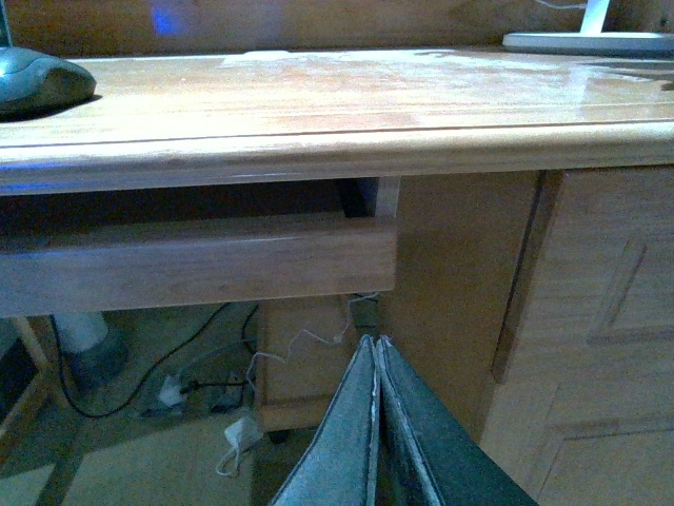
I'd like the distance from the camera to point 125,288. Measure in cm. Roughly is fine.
26 centimeters
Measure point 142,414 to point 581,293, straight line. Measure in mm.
1122 millimeters
